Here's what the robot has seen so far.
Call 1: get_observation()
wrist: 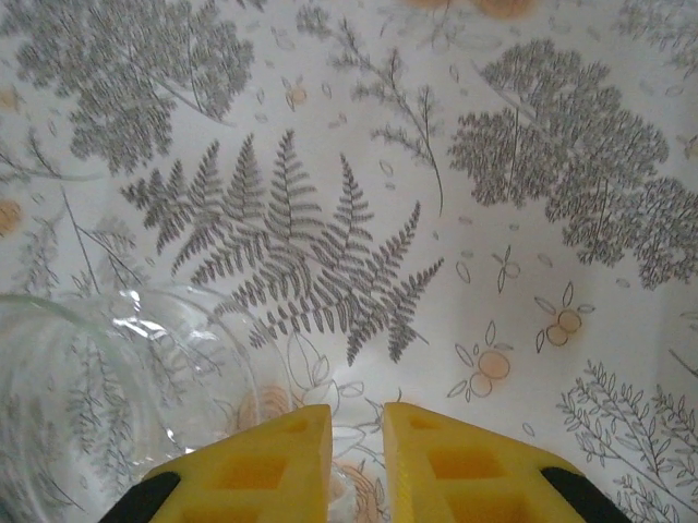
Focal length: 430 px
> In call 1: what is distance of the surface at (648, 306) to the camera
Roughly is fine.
approximately 7 inches
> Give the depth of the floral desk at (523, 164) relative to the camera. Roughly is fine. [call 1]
approximately 8 inches
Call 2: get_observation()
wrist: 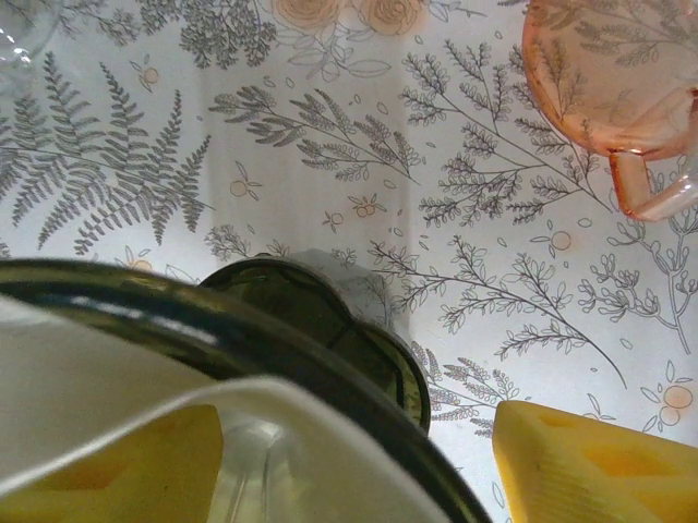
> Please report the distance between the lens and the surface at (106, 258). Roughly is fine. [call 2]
approximately 9 inches
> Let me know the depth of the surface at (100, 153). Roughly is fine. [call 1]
approximately 8 inches
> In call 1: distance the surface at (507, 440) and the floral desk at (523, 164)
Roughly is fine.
approximately 6 inches
